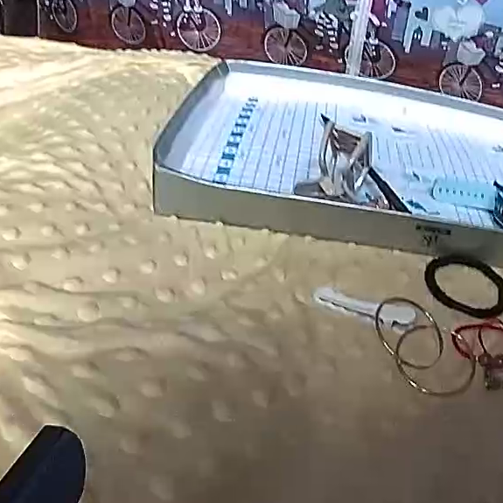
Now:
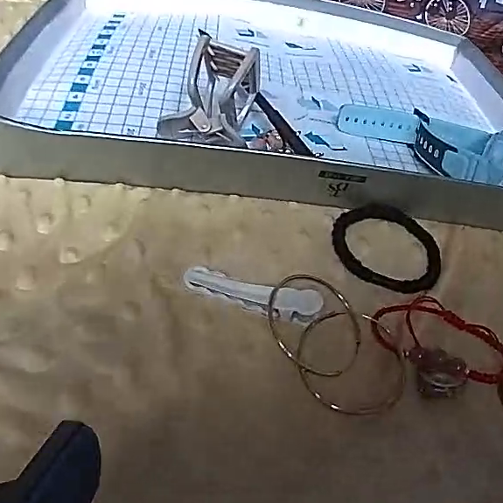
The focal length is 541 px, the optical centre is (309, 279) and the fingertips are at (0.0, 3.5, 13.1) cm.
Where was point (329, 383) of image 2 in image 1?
[419, 372]
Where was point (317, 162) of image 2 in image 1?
[414, 218]
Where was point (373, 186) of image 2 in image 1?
[456, 239]
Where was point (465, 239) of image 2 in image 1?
out of view
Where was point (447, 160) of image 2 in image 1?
out of view
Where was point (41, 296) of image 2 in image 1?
[211, 297]
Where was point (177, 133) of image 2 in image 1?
[309, 193]
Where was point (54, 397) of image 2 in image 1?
[225, 356]
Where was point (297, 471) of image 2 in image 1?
[392, 425]
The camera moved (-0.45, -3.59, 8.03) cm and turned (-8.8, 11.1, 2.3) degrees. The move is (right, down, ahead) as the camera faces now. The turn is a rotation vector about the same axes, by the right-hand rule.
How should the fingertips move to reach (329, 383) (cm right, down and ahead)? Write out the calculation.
Same point in image 1: (419, 372)
Lens distortion: small
Corrected for the turn = (419, 372) rotated by (8.8, -11.1, -2.3) degrees = (314, 285)
Shift in y = 285 − 383 = -98 px
Pixels from centre = 285 − 279 = 6 px
Depth = (focal length × move down − pixels from centre × move ahead) / shift = (541 × (-3.59) − 6 × 8.03) / (-98) = (-1942.19 − 48.18) / (-98) = -1990.37 / (-98) = 20.3 cm
Right of the camera = (x − centre x) × depth / focal length = (329 − 309) × 20.3 / 541 = 0.8 cm
Down from the camera = (y − centre y) × depth / focal length = (383 − 279) × 20.3 / 541 = 3.9 cm
Offset = (right, down, depth) − fingertips = (0.8, 3.9, 20.3) − (0.0, 3.5, 13.1) = (0.8, 0.4, 7.2) cm
Between the fingers? no
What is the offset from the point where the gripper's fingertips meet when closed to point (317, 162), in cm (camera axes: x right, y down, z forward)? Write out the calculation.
Same point in image 1: (414, 218)
Lens distortion: small
Corrected for the turn = (414, 218) rotated by (8.8, -11.1, -2.3) degrees = (305, 131)
Shift in y = 131 − 162 = -31 px
Pixels from centre = 131 − 279 = -148 px
Depth = (focal length × move down − pixels from centre × move ahead) / shift = (541 × (-3.59) − (-148) × 8.03) / (-31) = (-1942.19 − (-1188.44)) / (-31) = -753.75 / (-31) = 24.3 cm
Right of the camera = (x − centre x) × depth / focal length = (317 − 309) × 24.3 / 541 = 0.4 cm
Down from the camera = (y − centre y) × depth / focal length = (162 − 279) × 24.3 / 541 = -5.3 cm
Offset = (right, down, depth) − fingertips = (0.4, -5.3, 24.3) − (0.0, 3.5, 13.1) = (0.4, -8.8, 11.2) cm
Between the fingers? no
